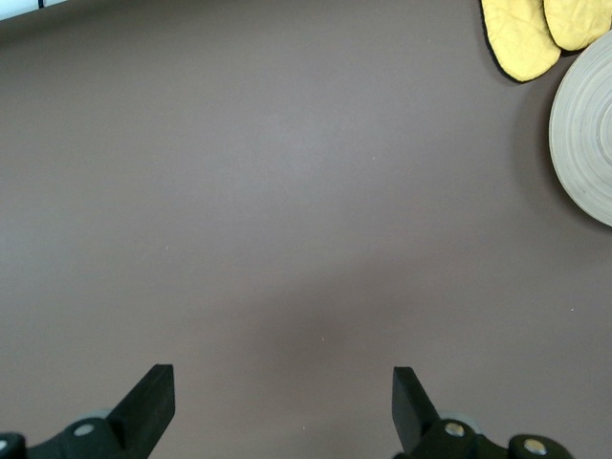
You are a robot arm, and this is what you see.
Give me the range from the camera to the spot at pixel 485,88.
~54.0 cm
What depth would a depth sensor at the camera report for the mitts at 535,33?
~51.6 cm
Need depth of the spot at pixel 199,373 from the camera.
~58.5 cm
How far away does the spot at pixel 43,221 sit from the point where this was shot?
~56.8 cm
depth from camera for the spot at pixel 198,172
~55.7 cm
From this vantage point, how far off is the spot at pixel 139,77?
~54.7 cm
